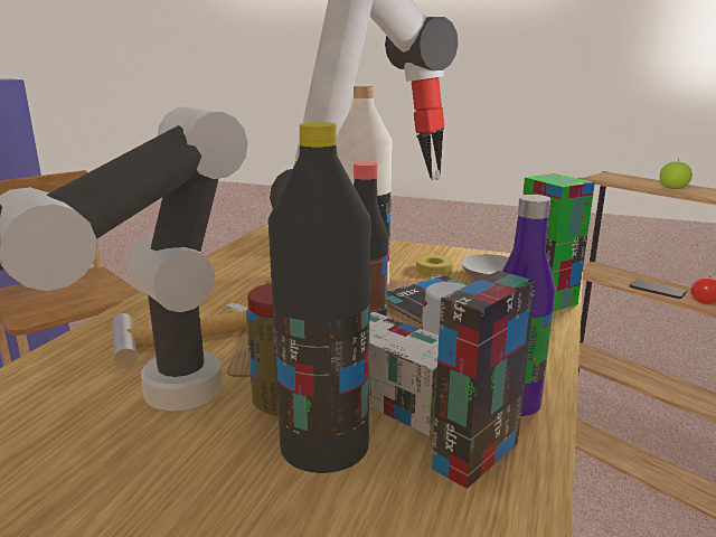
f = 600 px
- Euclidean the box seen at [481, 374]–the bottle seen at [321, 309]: 14.4 centimetres
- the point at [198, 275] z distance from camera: 61.8 centimetres
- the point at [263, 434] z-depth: 61.2 centimetres
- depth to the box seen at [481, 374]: 50.3 centimetres
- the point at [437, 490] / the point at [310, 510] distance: 11.4 centimetres
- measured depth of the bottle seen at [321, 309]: 49.9 centimetres
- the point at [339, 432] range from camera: 54.5 centimetres
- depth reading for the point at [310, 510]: 51.2 centimetres
